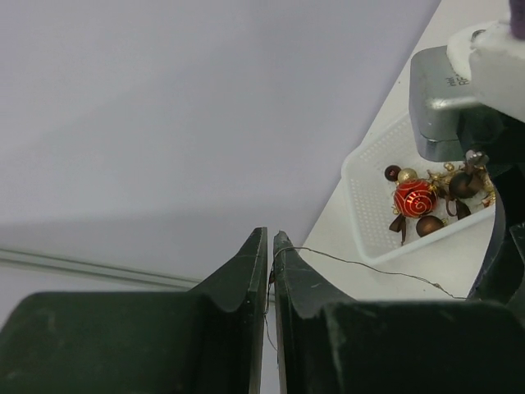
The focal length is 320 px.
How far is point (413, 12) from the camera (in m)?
0.761
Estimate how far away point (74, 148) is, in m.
0.630
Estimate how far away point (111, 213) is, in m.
0.711
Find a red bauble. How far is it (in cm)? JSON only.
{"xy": [414, 197], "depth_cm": 58.9}
